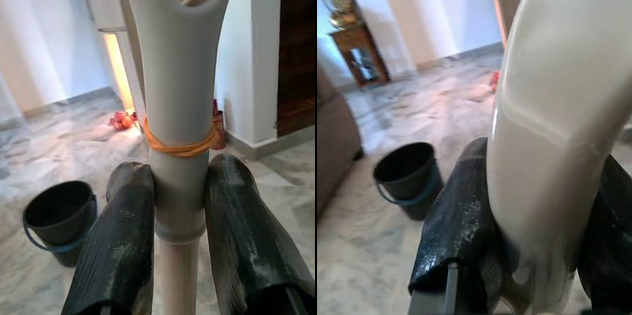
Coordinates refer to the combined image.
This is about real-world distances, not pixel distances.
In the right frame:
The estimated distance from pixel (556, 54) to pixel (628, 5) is 1.7 cm.
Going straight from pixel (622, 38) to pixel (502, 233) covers 5.0 cm.
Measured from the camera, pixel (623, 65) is 5.9 cm away.
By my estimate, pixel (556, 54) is 6.5 cm from the camera.
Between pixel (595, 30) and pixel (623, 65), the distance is 1.0 cm.
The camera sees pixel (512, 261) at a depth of 6.4 cm.
